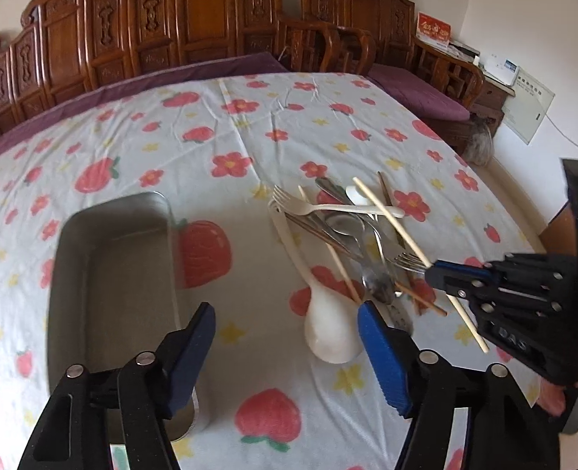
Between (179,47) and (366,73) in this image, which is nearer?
(366,73)

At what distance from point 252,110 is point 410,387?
463 millimetres

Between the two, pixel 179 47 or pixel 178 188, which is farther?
pixel 179 47

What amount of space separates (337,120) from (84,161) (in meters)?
0.448

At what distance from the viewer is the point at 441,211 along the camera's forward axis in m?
0.318

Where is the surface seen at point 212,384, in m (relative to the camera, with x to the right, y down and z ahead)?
(-0.060, 0.116, 0.175)

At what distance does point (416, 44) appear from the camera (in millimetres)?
1080

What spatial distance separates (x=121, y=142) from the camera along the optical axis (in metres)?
0.354

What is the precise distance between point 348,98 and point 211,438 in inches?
23.84

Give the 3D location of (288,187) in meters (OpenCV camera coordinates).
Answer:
(-0.001, -0.057, 0.312)

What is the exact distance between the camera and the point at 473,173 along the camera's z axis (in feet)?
1.305

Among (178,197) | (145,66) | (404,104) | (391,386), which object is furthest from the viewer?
(145,66)

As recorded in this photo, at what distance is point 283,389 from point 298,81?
0.604 meters

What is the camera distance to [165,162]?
0.326 m

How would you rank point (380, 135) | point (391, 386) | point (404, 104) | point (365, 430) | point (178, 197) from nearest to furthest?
point (391, 386) < point (365, 430) < point (178, 197) < point (380, 135) < point (404, 104)

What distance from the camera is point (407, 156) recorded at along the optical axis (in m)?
0.389

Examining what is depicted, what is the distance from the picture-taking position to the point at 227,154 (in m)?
0.341

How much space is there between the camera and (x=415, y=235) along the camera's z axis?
0.939 feet

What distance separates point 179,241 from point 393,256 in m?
0.218

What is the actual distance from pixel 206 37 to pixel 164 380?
1.268m

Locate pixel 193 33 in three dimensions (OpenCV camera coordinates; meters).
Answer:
(-0.417, -0.889, 0.839)

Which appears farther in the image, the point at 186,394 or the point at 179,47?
the point at 179,47

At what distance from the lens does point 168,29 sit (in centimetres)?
78.5
